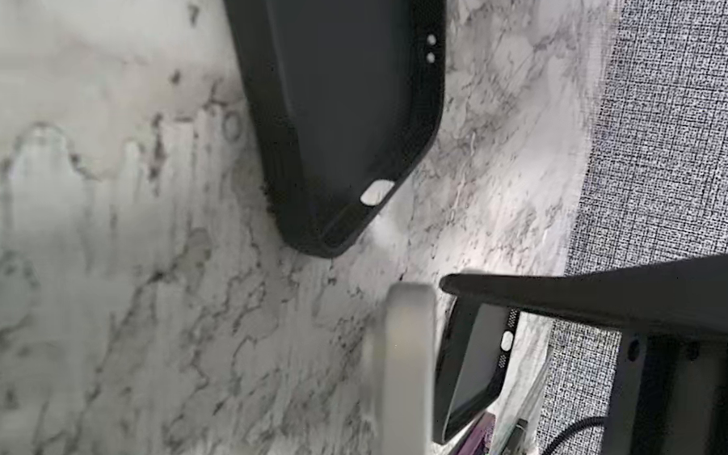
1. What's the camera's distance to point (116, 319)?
Roughly 8.7 cm
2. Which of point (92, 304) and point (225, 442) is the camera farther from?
Point (225, 442)
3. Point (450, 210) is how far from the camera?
Roughly 22.4 cm
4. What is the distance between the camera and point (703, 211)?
Roughly 66.9 cm
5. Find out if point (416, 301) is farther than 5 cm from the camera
Yes
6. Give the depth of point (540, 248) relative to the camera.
Roughly 46.3 cm
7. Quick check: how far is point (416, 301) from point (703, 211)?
Roughly 72.5 cm
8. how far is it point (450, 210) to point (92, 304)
Roughly 16.2 cm
